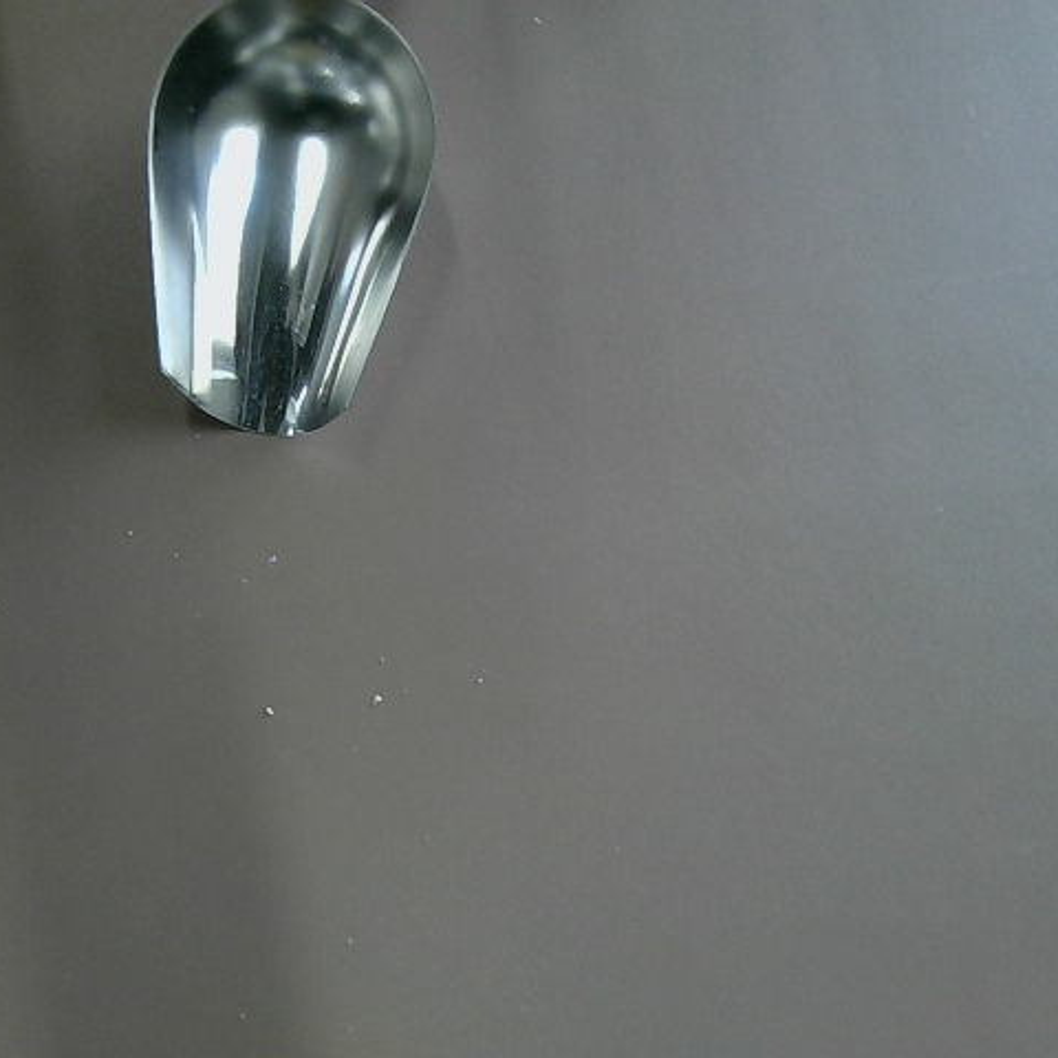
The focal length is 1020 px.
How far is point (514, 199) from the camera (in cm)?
38.3
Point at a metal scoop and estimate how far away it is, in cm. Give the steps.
Pixel: (294, 109)
Edge pixels: (153, 217), (415, 217)
Apparent span = 415 - 153 = 262 px
Actual span ~ 8.9 cm
Depth = focal length * actual span / apparent span = 1020 * 8.9 / 262 = 34.6 cm
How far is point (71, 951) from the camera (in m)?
0.365
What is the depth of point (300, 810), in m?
0.370
